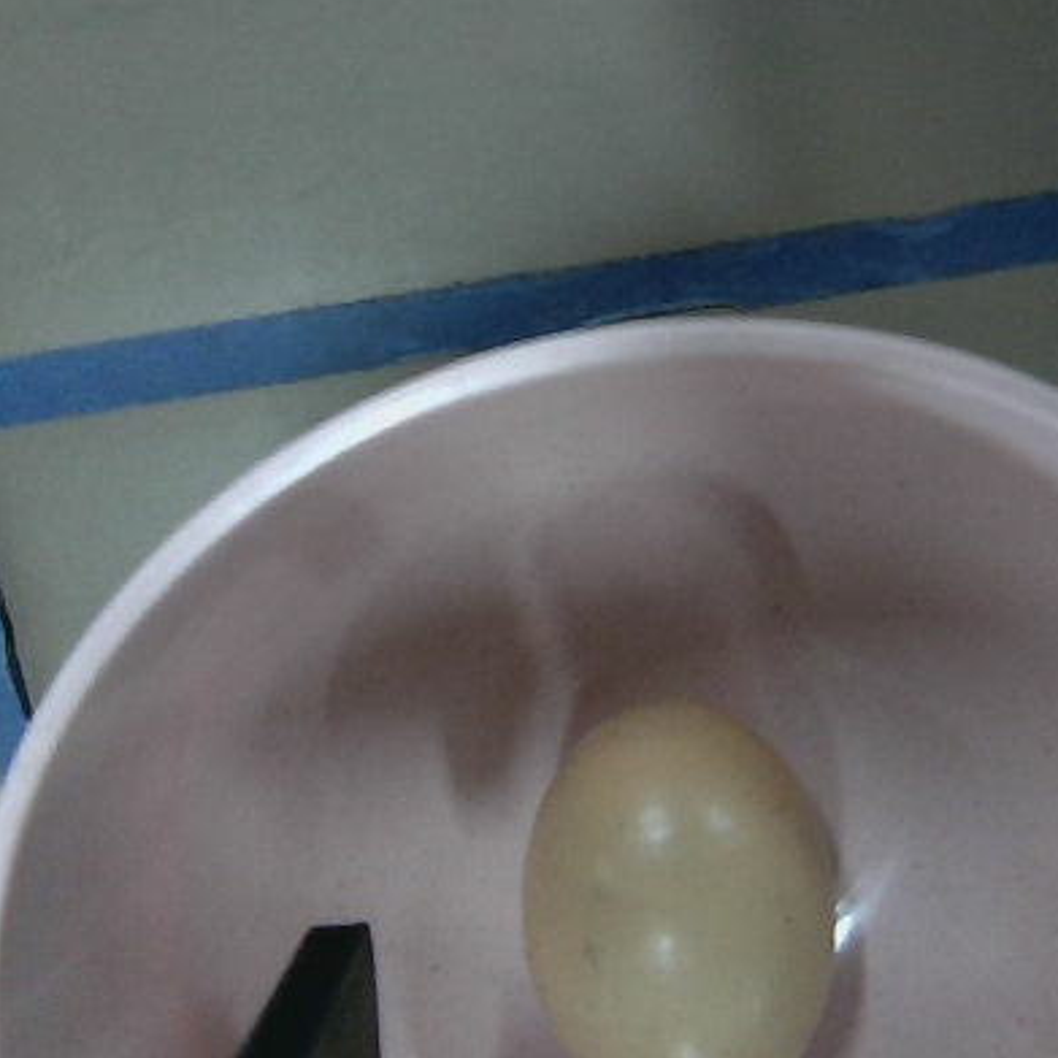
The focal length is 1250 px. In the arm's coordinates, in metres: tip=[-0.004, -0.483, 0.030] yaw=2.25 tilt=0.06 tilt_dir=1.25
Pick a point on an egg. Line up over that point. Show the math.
Egg: pixel (683, 856)
Where the gripper would land: (748, 952)
Gap right in the image ≈ -0.008 m
Gap up in the image ≈ 0.013 m
Image right, in the arm's axes = (cos(yaw), sin(yaw)) = (cos(2.25), sin(2.25)) = (-0.628, 0.778)
Image up, in the arm's axes = (-sin(yaw), cos(yaw)) = (-0.778, -0.628)
Move = gap right × image right + gap up × image up = -0.008 × (-0.628, 0.778) + 0.013 × (-0.778, -0.628) = (-0.005, -0.014) m
New position = tip + move = (-0.004, -0.483) + (-0.005, -0.014) = (-0.009, -0.497) m
Length of the move = √((-0.005)² + (-0.014)²) = 0.015 m
Lined up to begin with (within 0.02 m)? 0.015 < 0.02, so yes
